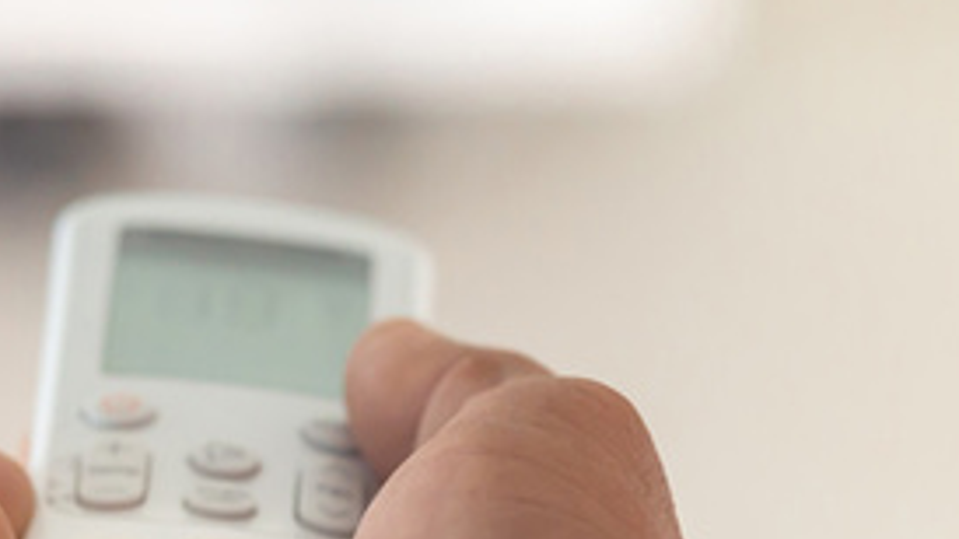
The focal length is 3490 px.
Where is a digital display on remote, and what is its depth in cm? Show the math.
Location: (236, 313)
Endpoints: (113, 302), (365, 323)
Size in pixels = sqrt((365 - 113)**2 + (323 - 302)**2) = 253 px
Real size ~ 4.0 cm
Depth = focal length * real size / size in pixels = 3490 * 4.0 / 253 = 55.2 cm
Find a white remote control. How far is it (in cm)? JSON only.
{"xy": [204, 498], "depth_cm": 52.3}
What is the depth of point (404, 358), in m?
0.529
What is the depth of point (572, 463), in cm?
49.3
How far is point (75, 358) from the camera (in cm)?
54.6
